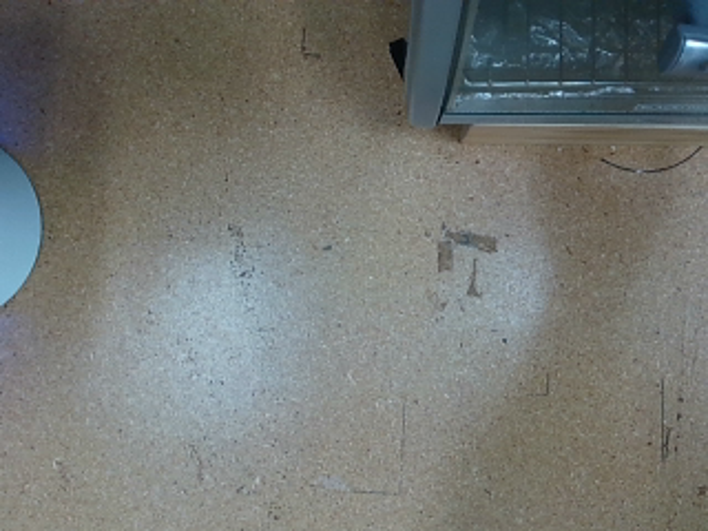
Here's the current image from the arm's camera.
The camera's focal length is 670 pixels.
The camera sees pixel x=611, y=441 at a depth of 51 centimeters.
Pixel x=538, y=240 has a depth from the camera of 51 centimeters.
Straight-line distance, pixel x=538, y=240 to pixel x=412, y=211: 10 centimeters.
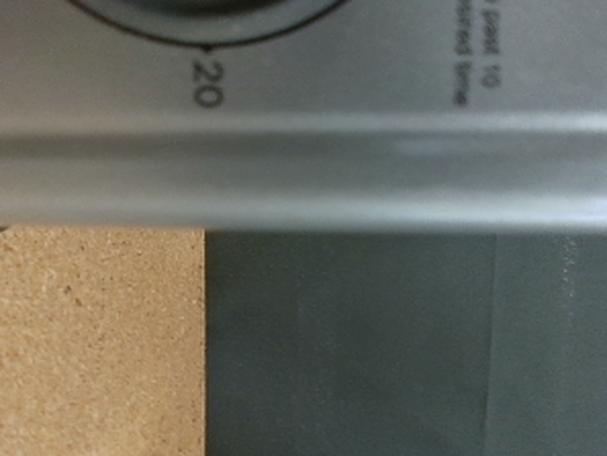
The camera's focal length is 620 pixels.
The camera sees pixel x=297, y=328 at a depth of 43 centimeters.
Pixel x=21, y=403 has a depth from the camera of 23 centimeters.
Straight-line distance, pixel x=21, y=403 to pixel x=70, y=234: 7 centimeters.
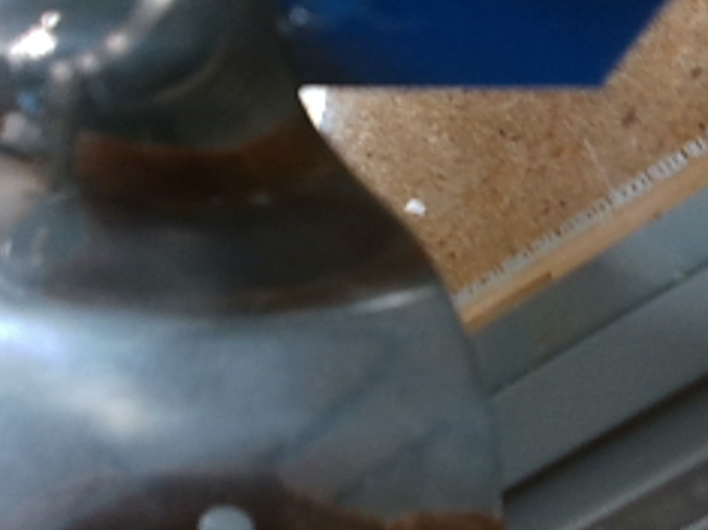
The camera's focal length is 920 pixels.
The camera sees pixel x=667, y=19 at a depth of 18 centimeters.
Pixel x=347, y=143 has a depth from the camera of 20 centimeters.
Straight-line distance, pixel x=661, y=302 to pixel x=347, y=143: 9 centimeters.
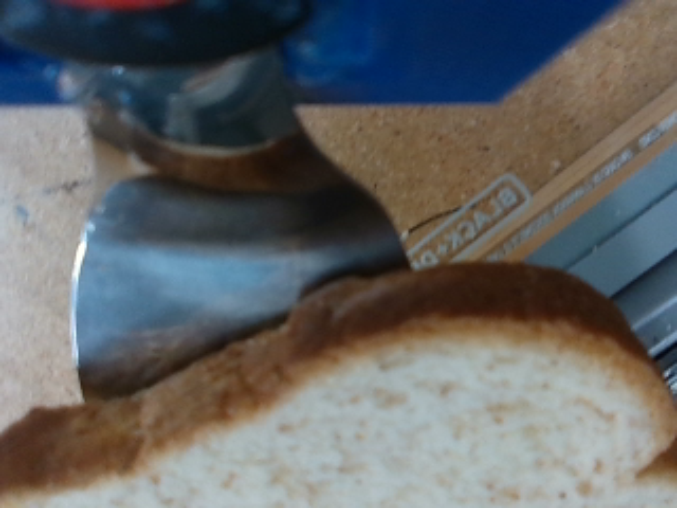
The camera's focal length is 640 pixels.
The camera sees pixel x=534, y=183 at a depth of 24 centimeters.
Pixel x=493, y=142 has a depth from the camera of 23 centimeters.
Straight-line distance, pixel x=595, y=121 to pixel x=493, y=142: 4 centimeters.
